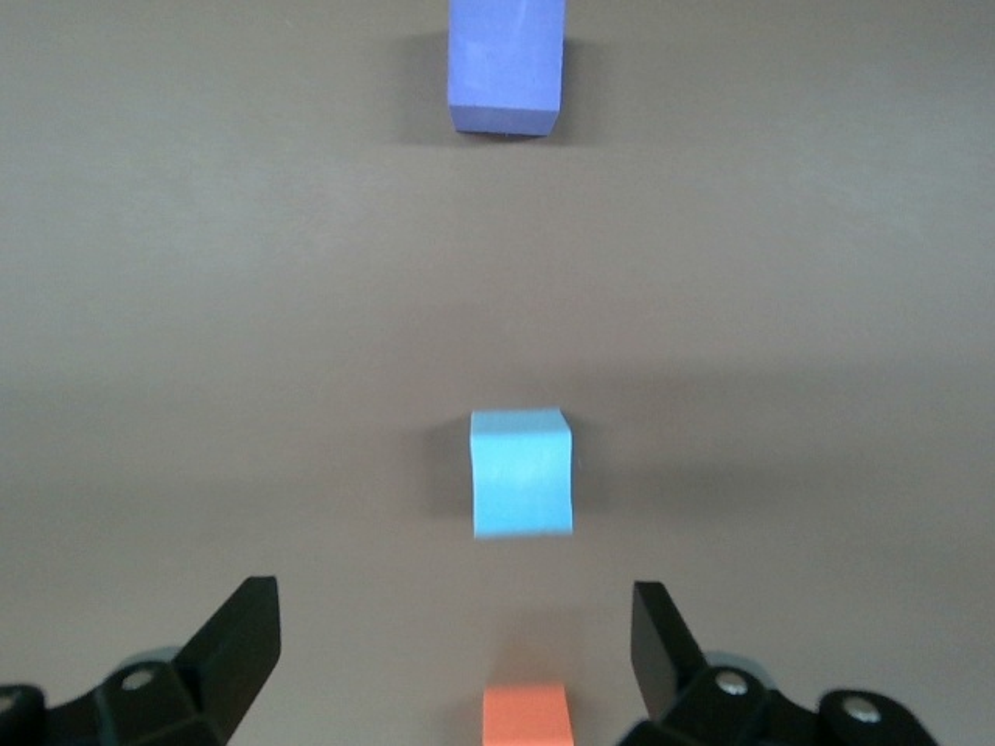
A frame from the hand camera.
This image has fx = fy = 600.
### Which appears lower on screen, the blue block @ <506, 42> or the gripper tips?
the gripper tips

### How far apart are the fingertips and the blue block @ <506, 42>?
around 280 mm

